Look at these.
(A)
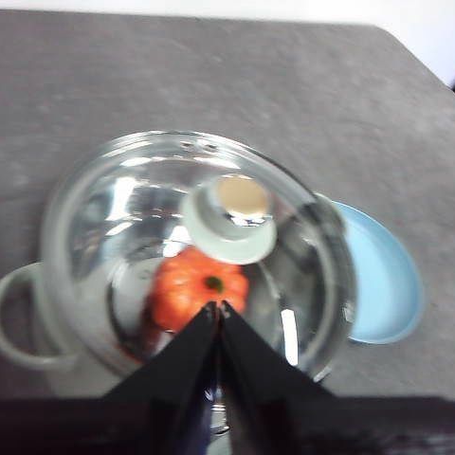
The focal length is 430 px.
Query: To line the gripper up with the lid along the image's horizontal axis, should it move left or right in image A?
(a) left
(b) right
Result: (a) left
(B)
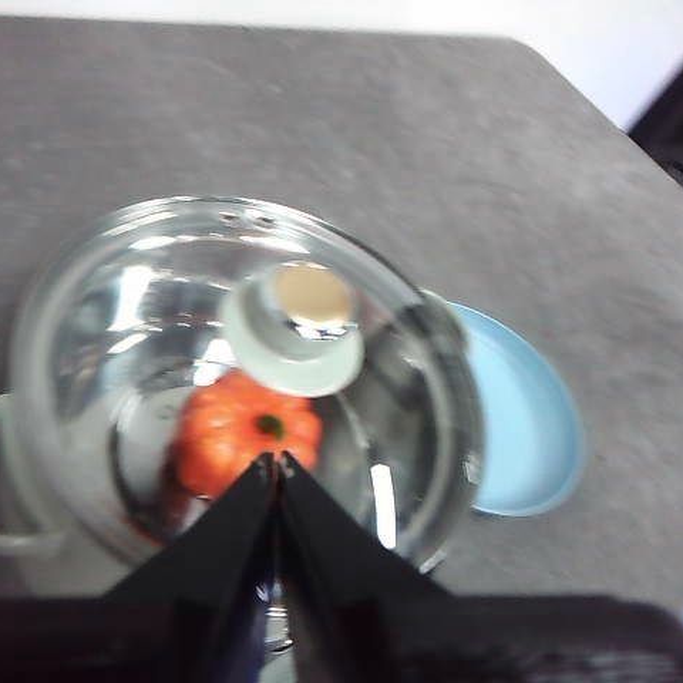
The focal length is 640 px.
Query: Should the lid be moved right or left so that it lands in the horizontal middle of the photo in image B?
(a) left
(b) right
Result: (b) right
